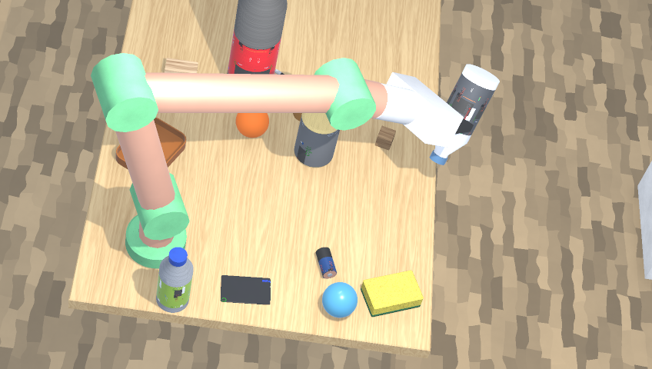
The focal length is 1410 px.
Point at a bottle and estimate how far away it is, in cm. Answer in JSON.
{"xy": [174, 280], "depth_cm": 231.1}
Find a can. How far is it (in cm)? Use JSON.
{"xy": [315, 140], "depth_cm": 254.7}
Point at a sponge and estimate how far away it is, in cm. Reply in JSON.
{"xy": [391, 293], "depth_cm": 244.4}
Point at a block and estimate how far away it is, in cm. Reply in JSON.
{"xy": [385, 137], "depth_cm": 264.7}
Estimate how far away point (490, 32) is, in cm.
389.1
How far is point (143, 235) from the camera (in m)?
2.404
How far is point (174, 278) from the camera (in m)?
2.309
